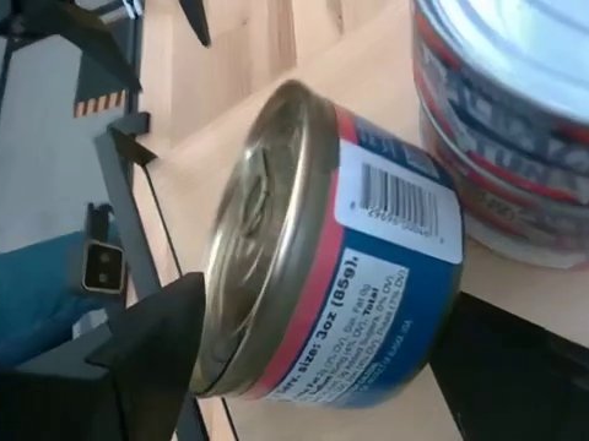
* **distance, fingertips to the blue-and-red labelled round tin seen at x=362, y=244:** 1.6 in.
